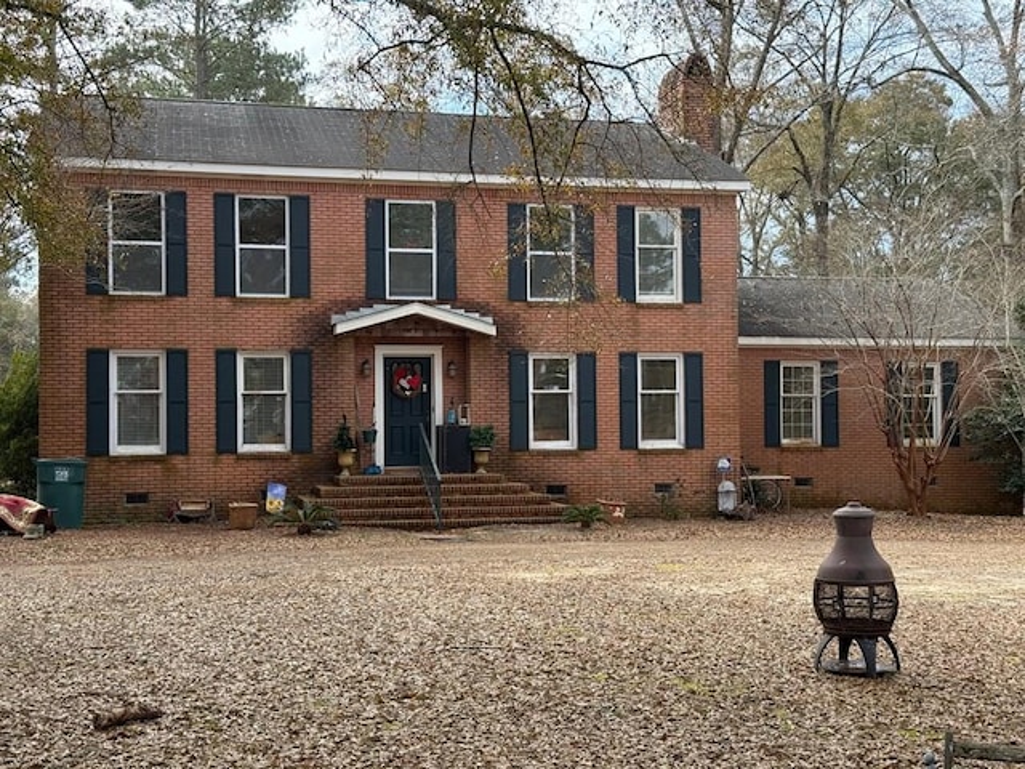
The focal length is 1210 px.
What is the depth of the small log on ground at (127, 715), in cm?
632.8
